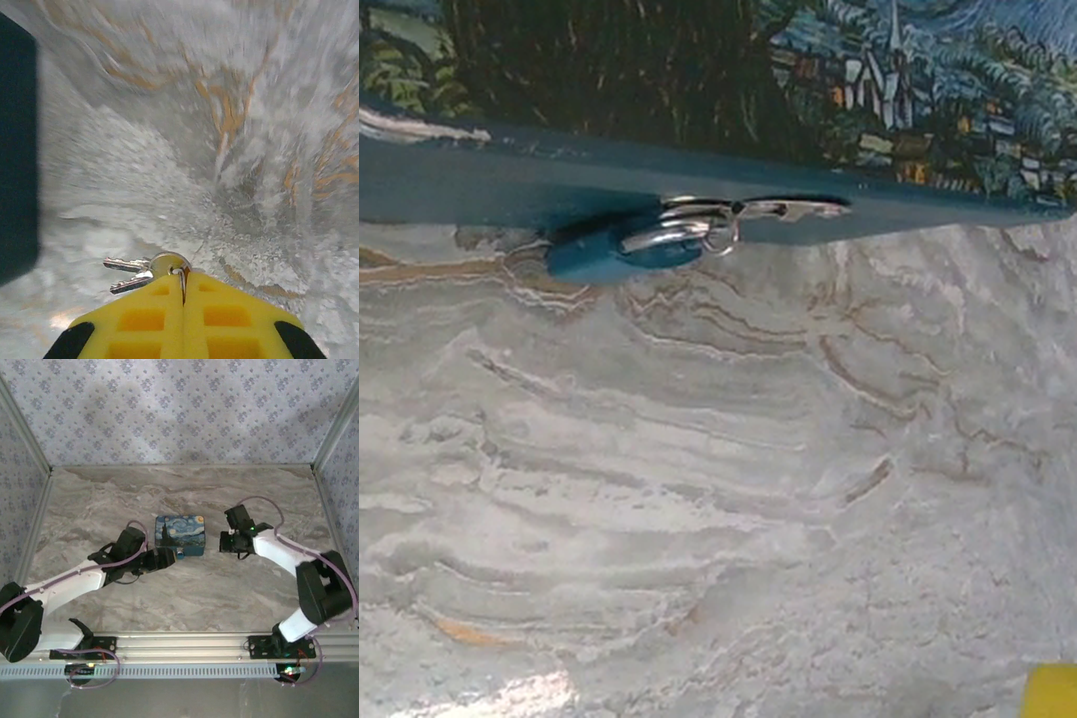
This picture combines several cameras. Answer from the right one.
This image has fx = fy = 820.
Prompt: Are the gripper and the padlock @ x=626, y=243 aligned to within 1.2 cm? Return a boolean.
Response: False

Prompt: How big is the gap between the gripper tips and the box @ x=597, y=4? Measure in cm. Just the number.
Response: 8.5

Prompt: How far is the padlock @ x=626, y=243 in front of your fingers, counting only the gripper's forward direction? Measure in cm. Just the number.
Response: 9.2

